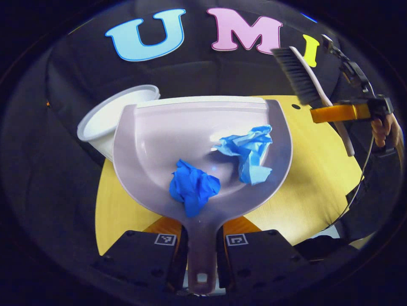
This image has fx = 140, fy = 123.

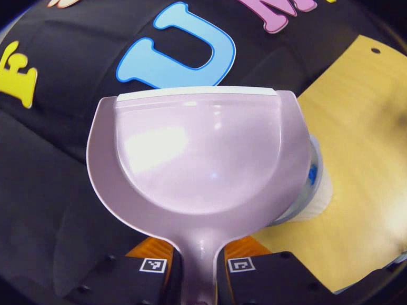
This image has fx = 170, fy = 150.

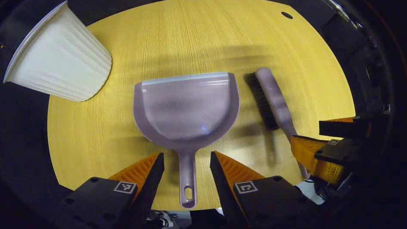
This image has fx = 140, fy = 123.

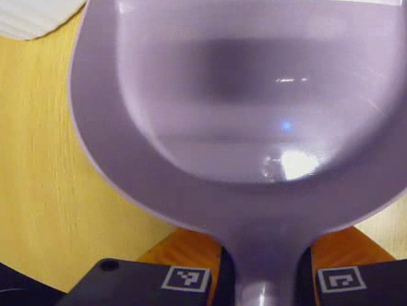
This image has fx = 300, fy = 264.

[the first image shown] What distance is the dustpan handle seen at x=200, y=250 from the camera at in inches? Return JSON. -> {"answer_in": 3.4}
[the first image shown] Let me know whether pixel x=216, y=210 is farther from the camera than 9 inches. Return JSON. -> {"answer": false}
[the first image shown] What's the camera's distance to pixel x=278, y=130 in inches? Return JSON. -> {"answer_in": 5.6}
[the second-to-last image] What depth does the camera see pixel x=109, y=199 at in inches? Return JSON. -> {"answer_in": 2.1}
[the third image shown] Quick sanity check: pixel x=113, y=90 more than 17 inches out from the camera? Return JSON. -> {"answer": false}
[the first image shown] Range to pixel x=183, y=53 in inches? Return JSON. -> {"answer_in": 9.5}
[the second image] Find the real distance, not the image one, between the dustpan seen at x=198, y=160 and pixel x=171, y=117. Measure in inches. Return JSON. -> {"answer_in": 2.0}
